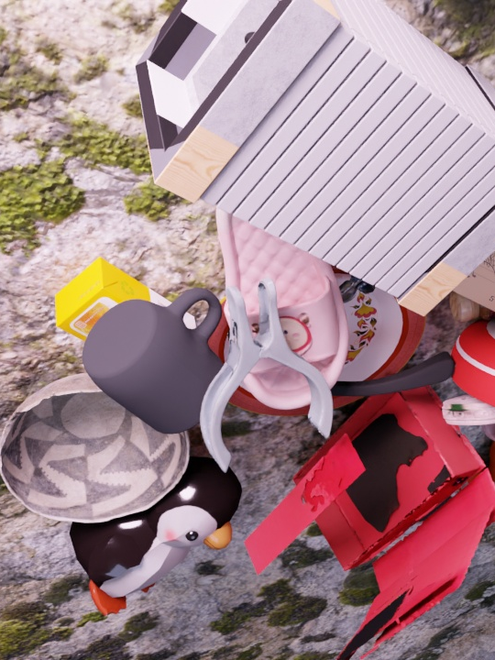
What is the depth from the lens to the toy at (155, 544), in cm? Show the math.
Edges: (85, 573), (241, 485)
Physical size across the line of sight ≈ 19.4 cm
Apparent size = √((241 - 85)² + (573 - 485)²) = 179 px
Focal length ≈ 840 px
Depth = focal length · physical size / apparent size = 840 · 19.4 / 179 = 91.0 cm
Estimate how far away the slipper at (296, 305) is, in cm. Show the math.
Edges: (247, 222), (277, 409)
Physical size across the line of sight ≈ 16.4 cm
Apparent size = √((277 - 247)² + (409 - 222)²) = 189 px
Depth = focal length · physical size / apparent size = 840 · 16.4 / 189 = 72.9 cm
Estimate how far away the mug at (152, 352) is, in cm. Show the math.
Edges: (185, 291), (185, 431)
Physical size across the line of sight ≈ 11.8 cm
Apparent size = 431 - 291 = 140 px
Depth = focal length · physical size / apparent size = 840 · 11.8 / 140 = 70.8 cm
